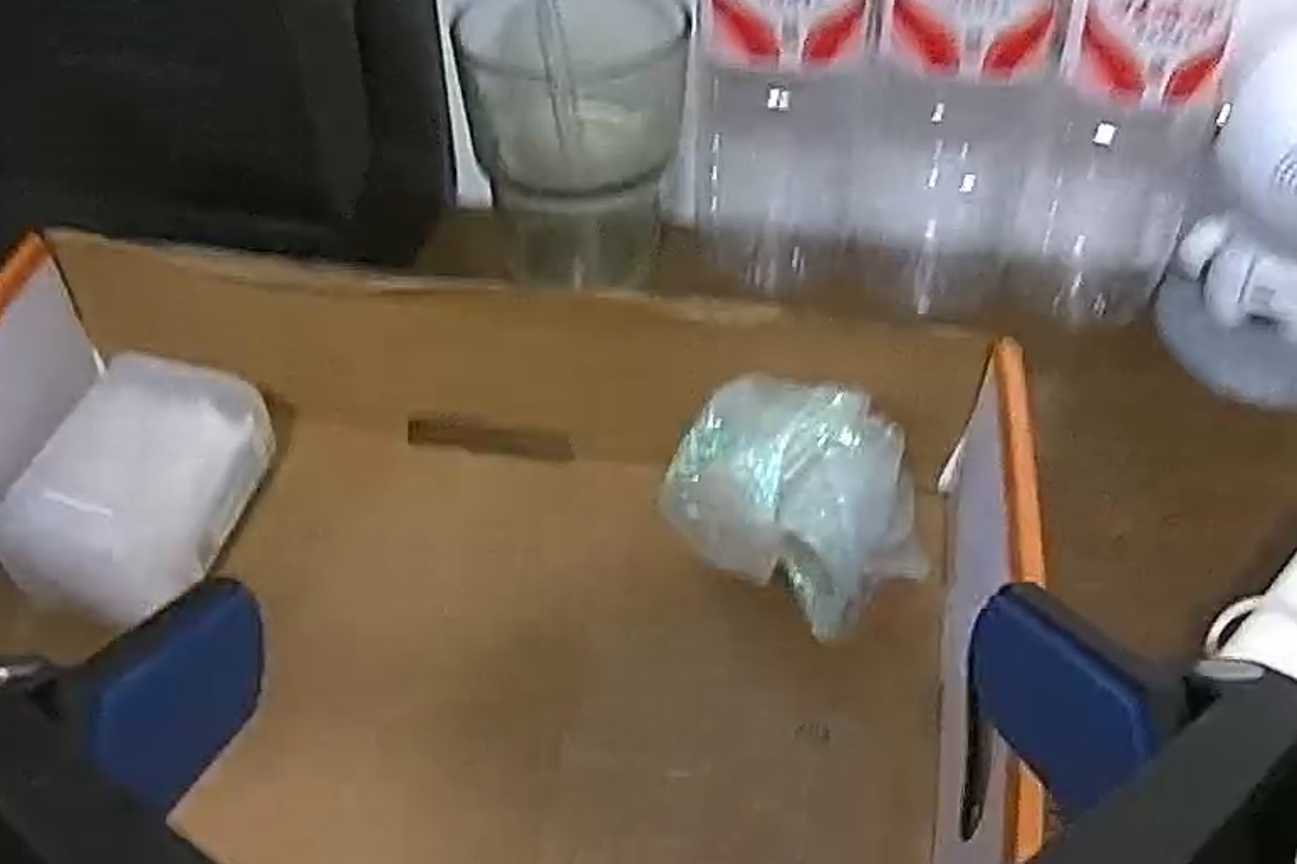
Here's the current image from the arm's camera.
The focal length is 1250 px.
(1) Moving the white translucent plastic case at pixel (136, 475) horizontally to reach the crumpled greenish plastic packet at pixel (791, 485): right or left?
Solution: right
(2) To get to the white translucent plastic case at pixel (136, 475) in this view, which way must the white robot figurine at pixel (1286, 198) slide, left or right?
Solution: left
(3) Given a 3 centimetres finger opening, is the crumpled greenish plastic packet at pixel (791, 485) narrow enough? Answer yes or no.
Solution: no
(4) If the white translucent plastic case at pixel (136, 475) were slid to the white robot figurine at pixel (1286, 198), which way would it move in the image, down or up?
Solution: up
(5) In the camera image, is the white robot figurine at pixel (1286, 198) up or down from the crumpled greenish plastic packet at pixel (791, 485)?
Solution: up
